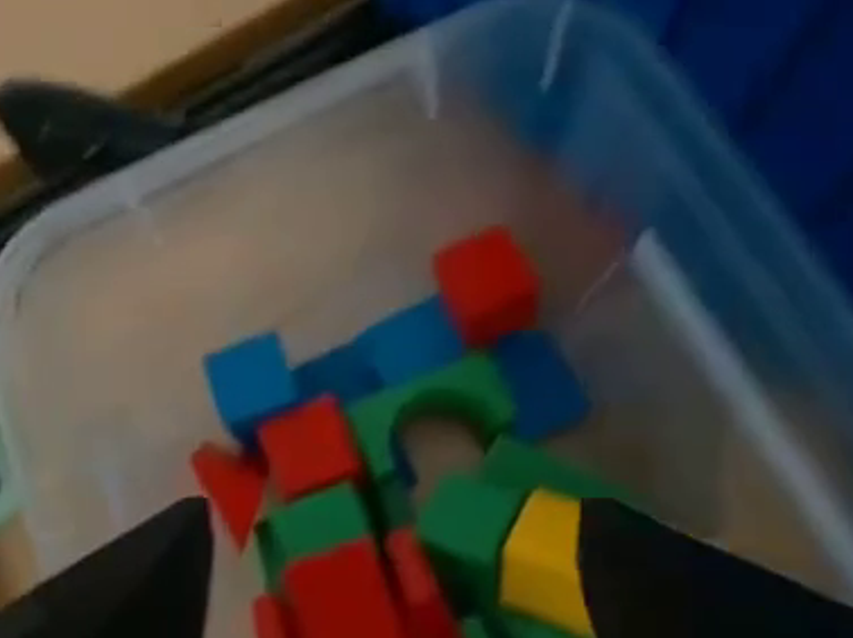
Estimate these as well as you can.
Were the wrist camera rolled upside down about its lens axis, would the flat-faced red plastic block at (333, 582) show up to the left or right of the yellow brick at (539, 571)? Right.
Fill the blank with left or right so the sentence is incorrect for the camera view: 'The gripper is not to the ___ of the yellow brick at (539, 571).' Left.
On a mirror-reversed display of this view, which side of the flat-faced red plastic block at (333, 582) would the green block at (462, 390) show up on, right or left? Left.
